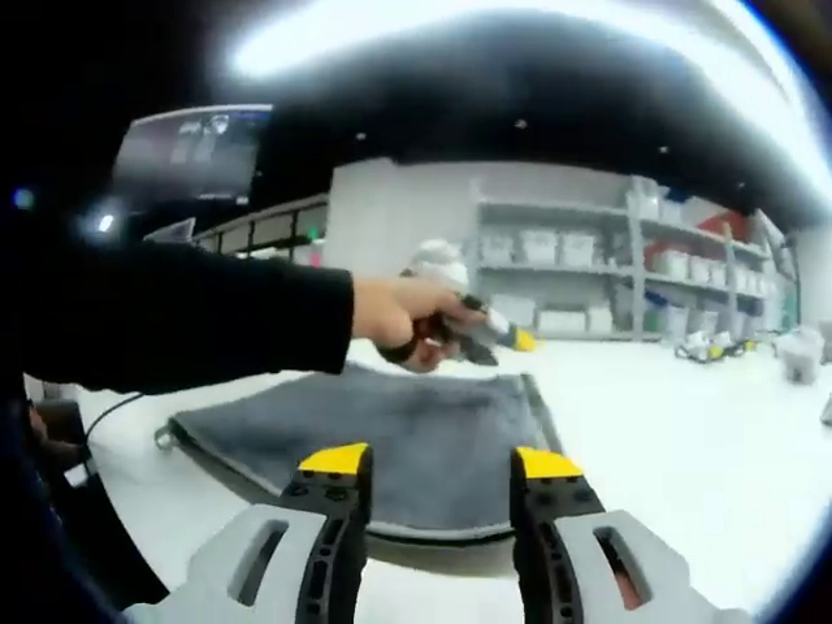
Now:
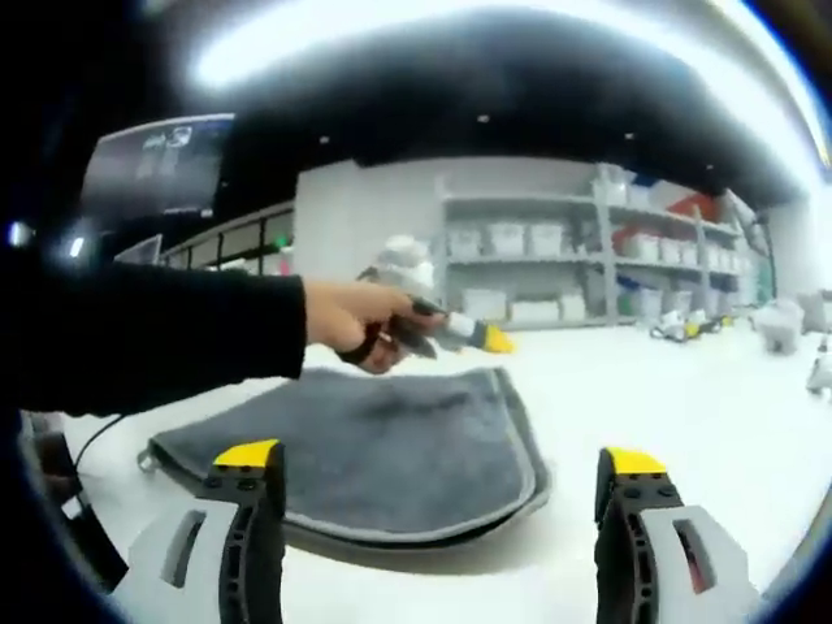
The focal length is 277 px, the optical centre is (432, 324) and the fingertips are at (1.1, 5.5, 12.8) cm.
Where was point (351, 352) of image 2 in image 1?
[397, 348]
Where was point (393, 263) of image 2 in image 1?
[428, 263]
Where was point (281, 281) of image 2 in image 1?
[318, 273]
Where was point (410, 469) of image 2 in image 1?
[433, 468]
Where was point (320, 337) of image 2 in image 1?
[366, 331]
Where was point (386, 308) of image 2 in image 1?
[431, 304]
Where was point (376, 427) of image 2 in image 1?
[405, 424]
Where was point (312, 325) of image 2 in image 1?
[359, 319]
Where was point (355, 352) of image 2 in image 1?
[401, 348]
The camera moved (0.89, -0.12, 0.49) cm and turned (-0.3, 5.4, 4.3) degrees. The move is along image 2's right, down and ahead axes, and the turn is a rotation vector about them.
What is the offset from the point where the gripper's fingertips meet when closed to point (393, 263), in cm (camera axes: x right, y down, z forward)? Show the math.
Match in image 1: (428, 263)
Lens distortion: small
With the camera's turn undone = (428, 263) rotated by (0.3, -5.4, -4.3) degrees = (397, 263)
Parallax in x = 397 - 393 = 4 px, too small to triangulate
Depth by eye ≈ 32.3 cm
Right of the camera ≈ -4.7 cm
Down from the camera ≈ -7.3 cm
From the fingertips = (right, down, depth) - fingertips = (-4.7, -7.3, 32.3) - (1.1, 5.5, 12.8) = (-5.8, -12.8, 19.5) cm
Would closing now pinch that exact spot? no
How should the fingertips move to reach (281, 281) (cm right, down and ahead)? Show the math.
Match in image 1: (318, 273)
Lens distortion: too large to triangulate
Depth by eye ≈ 23.9 cm
Right of the camera ≈ -14.8 cm
Down from the camera ≈ -4.2 cm
From the fingertips = (right, down, depth) - fingertips = (-14.8, -4.2, 23.9) - (1.1, 5.5, 12.8) = (-15.9, -9.7, 11.1) cm
Would closing now pinch that exact spot? no
